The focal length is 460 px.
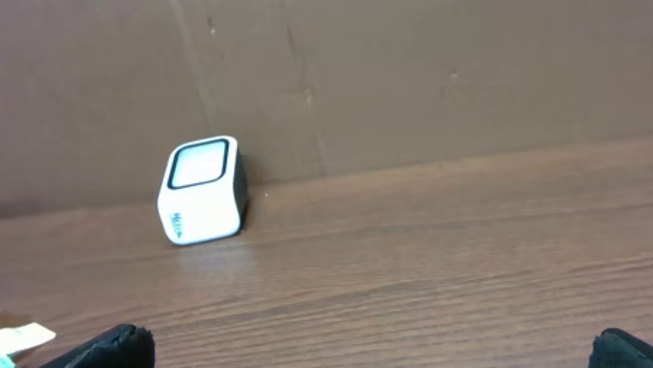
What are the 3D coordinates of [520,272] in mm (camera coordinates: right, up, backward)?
(163, -74, -373)

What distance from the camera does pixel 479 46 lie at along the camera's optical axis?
54.6 centimetres

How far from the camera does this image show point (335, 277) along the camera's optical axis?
432 millimetres

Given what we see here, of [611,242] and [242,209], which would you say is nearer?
[611,242]

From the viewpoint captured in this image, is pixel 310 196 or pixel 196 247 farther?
pixel 310 196

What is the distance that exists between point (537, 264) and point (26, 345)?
0.459 m

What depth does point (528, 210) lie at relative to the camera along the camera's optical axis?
45.1 cm

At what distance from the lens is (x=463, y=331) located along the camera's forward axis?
331mm

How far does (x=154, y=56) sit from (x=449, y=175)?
420mm

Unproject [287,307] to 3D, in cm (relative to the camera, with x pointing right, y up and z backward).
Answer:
(-3.3, -10.8, -41.0)

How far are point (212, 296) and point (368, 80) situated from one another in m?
0.322

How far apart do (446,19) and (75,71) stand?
508mm

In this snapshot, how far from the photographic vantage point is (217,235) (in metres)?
0.554

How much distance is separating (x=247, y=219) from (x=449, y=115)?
290 mm

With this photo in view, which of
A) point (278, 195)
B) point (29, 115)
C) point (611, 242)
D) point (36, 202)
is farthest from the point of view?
point (36, 202)

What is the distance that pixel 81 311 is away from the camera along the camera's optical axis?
0.486 meters

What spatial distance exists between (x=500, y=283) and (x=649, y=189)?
8.21 inches

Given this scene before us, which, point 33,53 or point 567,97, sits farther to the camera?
point 33,53

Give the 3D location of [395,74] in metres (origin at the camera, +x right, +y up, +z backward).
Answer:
(0.089, 0.140, -0.582)

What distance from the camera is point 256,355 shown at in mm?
365

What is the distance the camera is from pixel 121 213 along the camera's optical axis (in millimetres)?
705

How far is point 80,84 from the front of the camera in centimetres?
67.7

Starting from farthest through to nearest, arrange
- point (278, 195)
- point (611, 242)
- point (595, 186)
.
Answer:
point (278, 195), point (595, 186), point (611, 242)
